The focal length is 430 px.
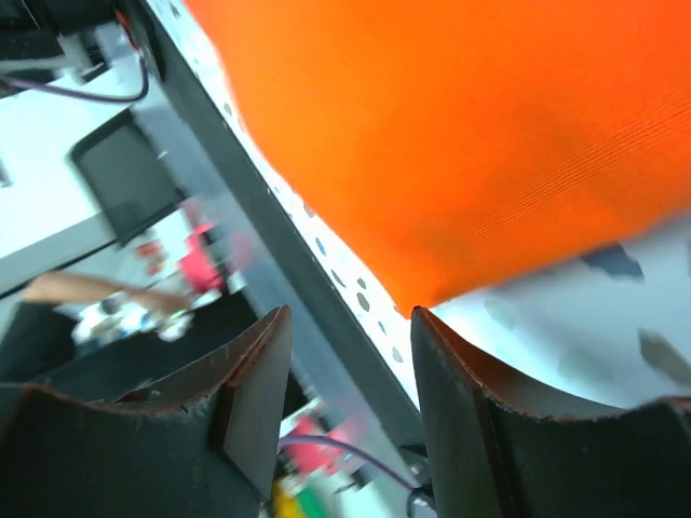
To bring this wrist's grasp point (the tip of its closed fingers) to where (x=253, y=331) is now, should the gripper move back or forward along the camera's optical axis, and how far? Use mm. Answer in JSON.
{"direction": "back", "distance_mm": 32}

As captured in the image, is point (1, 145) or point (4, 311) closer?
point (1, 145)

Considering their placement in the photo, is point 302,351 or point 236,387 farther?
point 302,351

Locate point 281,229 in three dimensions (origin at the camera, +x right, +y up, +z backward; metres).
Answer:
(-0.060, 0.030, -0.353)

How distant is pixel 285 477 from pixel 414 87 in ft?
3.527

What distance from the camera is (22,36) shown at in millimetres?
361

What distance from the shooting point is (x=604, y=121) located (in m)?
0.079

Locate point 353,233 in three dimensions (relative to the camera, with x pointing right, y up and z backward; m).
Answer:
(0.000, 0.013, -0.176)

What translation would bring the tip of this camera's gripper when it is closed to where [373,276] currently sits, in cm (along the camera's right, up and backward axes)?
(1.2, 1.2, -9.1)

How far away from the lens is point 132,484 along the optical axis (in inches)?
1.96

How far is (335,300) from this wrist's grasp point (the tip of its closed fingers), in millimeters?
180

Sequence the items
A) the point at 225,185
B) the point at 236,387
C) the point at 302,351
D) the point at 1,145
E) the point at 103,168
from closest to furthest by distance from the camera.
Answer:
the point at 236,387 < the point at 225,185 < the point at 302,351 < the point at 103,168 < the point at 1,145

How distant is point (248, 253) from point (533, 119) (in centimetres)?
51.4

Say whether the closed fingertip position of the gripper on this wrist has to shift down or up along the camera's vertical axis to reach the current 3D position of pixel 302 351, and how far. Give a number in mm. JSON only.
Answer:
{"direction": "down", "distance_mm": 104}

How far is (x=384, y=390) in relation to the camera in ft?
1.106

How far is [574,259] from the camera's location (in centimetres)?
11.0

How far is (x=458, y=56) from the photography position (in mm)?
95

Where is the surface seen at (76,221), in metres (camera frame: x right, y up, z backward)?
(-1.446, 0.229, -2.186)

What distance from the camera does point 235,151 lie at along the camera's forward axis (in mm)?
350

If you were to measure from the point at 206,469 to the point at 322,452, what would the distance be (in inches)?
40.47

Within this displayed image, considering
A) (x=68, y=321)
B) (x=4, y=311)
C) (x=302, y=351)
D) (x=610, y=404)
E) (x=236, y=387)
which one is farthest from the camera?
(x=4, y=311)

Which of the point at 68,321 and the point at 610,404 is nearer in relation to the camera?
the point at 610,404

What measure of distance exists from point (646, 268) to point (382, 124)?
0.245 feet

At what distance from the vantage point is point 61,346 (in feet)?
3.108

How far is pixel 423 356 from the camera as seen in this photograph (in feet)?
0.401

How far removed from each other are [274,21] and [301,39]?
13mm

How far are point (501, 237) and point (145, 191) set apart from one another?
1.648 m
